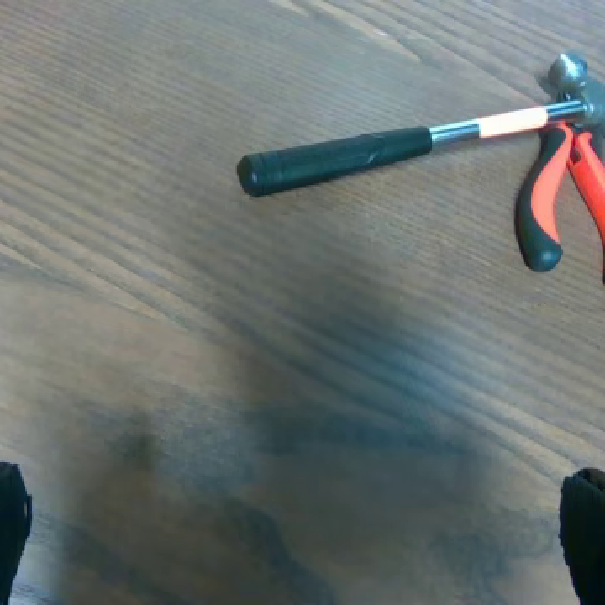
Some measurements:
Query: Follow the gripper's pointing line: does it get within 0.05 m of the red-handled pliers at (567, 145)? Reply YES or NO.
Result: NO.
